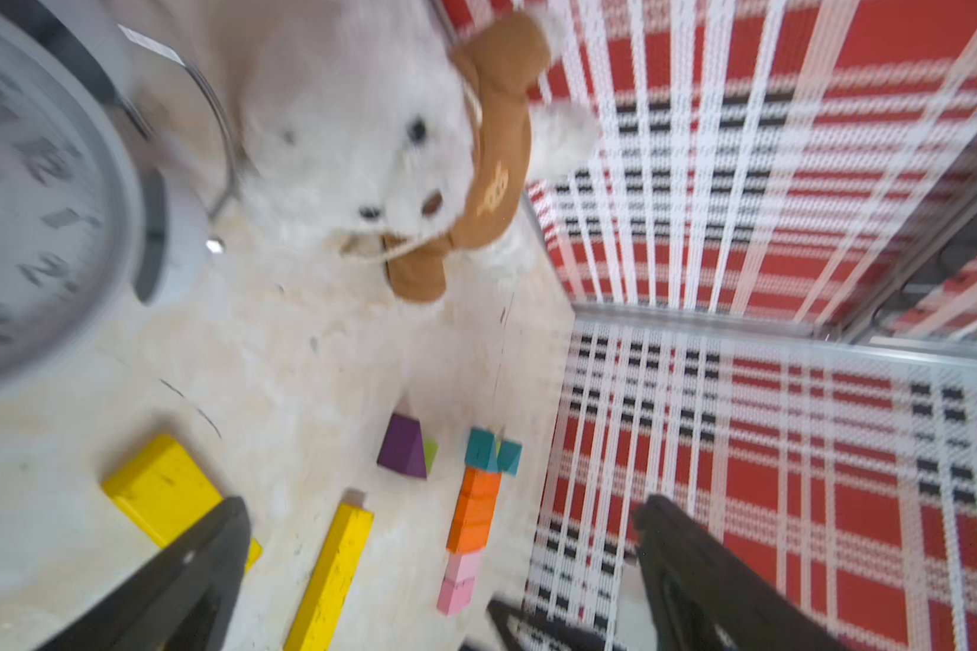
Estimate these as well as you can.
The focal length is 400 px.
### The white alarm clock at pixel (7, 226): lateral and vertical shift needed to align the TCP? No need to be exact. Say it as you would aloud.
One hundred twenty-three millimetres left, fifty-three millimetres up

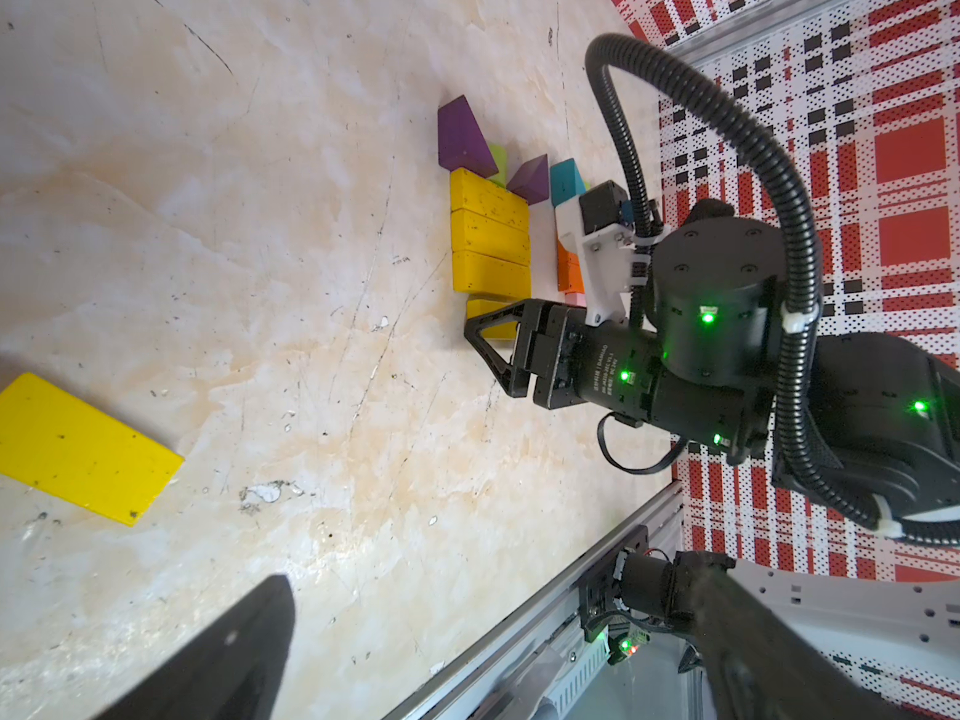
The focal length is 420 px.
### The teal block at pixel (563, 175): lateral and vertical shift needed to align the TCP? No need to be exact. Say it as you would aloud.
Seventy-four millimetres right, fifty-five millimetres up

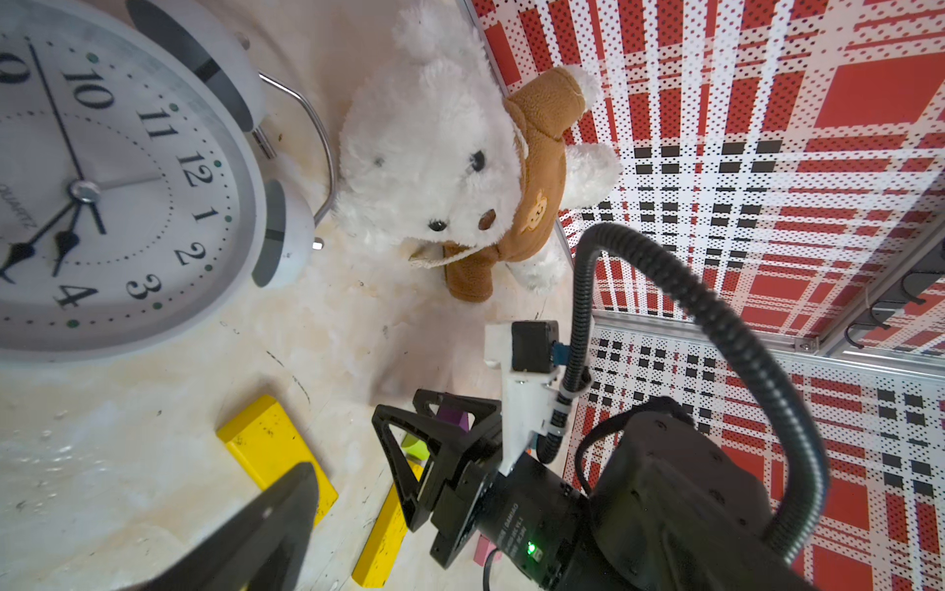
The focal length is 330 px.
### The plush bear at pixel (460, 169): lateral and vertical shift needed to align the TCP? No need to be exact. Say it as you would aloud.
Ten millimetres left, sixty millimetres up

